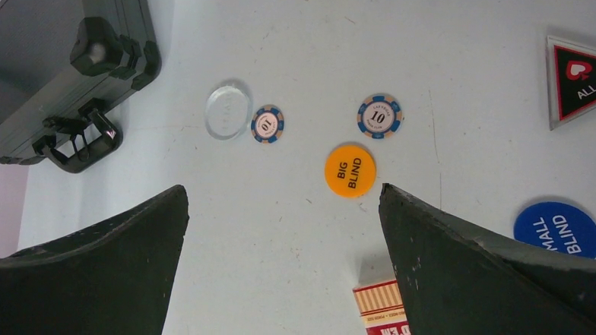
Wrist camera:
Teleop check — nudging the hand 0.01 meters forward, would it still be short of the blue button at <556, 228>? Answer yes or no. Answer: yes
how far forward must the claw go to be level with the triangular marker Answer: 0.109 meters
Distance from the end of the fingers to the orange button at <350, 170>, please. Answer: 0.172 meters
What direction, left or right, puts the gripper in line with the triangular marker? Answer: right
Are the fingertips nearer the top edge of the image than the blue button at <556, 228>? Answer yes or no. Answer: yes
